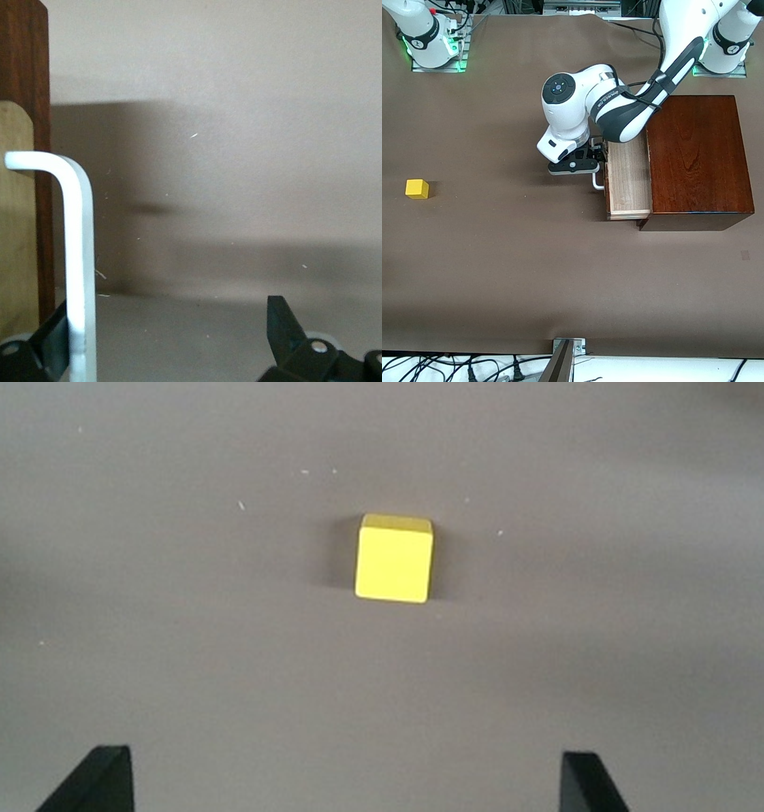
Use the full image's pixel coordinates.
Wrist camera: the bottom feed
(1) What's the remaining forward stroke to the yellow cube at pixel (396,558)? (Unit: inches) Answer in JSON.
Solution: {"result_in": 13.3}
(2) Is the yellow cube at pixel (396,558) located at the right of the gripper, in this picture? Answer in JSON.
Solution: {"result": true}
